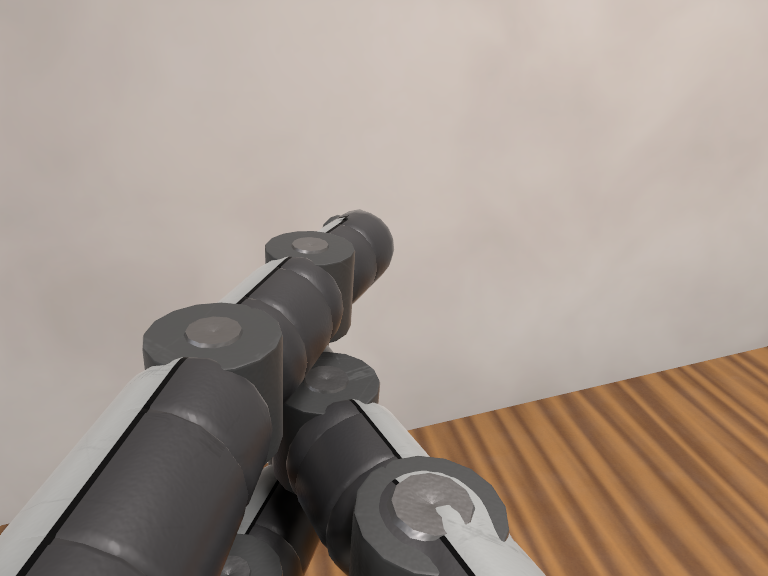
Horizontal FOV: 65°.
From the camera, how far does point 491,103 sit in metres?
1.286

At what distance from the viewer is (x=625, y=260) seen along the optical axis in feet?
4.973

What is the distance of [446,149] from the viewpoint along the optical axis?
130.5cm

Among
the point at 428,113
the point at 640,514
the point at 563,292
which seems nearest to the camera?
the point at 640,514

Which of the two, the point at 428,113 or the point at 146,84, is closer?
the point at 146,84

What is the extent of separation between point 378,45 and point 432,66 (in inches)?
4.73

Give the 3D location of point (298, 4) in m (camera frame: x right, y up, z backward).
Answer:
(-0.162, 0.536, -1.134)

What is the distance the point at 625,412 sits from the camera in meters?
1.112

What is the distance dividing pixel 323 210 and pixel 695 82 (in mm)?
897

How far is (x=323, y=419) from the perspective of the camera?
0.322 ft

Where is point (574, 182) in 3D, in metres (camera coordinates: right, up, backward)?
(0.445, 0.247, -1.401)

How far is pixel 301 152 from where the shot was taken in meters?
1.241

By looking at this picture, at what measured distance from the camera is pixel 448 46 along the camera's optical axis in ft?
4.008

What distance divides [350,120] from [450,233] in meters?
0.346

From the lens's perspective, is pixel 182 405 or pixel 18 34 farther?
pixel 18 34

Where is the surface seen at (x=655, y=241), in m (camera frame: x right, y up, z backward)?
(0.685, 0.117, -1.513)

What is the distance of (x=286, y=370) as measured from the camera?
8.4cm

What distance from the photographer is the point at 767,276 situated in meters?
1.634

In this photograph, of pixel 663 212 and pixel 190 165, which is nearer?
pixel 190 165

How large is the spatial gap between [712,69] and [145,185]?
1.271m

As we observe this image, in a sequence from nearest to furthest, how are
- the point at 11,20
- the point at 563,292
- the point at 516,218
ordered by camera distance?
the point at 11,20
the point at 516,218
the point at 563,292

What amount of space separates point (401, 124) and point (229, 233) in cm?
43.1

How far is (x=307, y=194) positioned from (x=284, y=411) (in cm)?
120.6
